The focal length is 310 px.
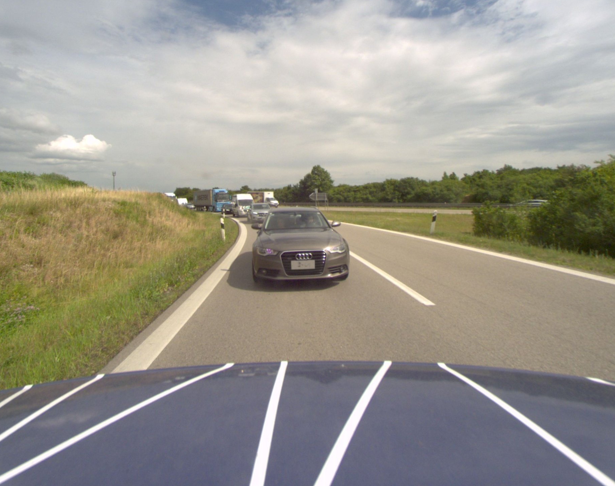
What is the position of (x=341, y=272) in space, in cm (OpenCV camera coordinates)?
(61, 54, 594)

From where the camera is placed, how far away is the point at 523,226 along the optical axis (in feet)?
56.1

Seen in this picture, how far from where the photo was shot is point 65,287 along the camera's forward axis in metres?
7.03

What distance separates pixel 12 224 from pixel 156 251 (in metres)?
5.01

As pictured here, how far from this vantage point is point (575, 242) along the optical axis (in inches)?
508

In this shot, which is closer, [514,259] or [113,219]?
[514,259]

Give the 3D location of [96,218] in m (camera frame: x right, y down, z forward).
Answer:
(-8.83, -1.03, 12.10)

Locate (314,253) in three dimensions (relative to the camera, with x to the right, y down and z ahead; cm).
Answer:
(10, 18, 572)

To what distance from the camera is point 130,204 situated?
16.8m

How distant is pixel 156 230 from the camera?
49.5 ft

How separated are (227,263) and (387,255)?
4821 mm

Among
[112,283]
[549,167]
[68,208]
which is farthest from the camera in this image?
[549,167]

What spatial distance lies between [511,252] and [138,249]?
503 inches

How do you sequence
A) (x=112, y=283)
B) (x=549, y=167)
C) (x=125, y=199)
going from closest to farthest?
(x=112, y=283) < (x=125, y=199) < (x=549, y=167)

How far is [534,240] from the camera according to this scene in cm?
1587

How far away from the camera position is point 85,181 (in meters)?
68.6

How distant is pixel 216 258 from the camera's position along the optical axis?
9.94 metres

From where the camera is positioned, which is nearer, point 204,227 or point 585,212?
point 585,212

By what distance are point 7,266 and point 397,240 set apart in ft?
40.1

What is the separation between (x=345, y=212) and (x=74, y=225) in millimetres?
34944

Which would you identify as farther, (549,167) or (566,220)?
(549,167)

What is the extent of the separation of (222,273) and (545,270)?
7.50m

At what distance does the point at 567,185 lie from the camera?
14.7 metres
